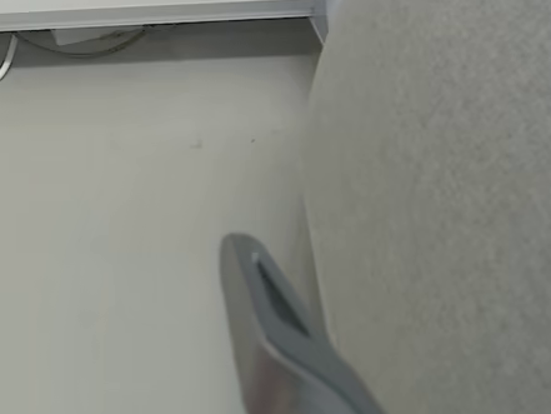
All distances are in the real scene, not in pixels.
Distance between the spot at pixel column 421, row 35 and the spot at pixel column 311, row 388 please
20.8 centimetres

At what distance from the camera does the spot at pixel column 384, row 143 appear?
28.0 centimetres

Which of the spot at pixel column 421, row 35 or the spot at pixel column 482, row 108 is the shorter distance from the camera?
The spot at pixel column 482, row 108

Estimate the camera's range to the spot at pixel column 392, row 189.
26.5 centimetres

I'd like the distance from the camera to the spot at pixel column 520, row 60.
20.6 centimetres

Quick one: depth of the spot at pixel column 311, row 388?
7.6 centimetres

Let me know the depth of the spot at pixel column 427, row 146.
24.0 centimetres

